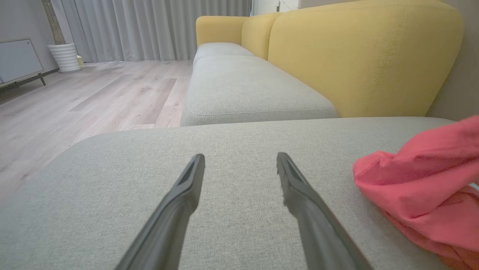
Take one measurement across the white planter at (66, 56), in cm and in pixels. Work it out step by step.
True size ≈ 27.9 cm
Endpoints: (55, 59), (76, 54)
Size in the image = sqrt((76 - 55)^2 + (59 - 54)^2) = 22 px
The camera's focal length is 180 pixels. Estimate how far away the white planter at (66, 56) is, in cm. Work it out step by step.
Depth = focal length * true size / size in the image = 180 * 27.9 / 22 = 228.3 cm
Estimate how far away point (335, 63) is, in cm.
71.5
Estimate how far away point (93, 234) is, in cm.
19.8
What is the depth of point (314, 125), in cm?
43.1
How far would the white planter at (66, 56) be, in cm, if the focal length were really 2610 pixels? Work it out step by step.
Depth = focal length * true size / size in the image = 2610 * 27.9 / 22 = 3310.0 cm
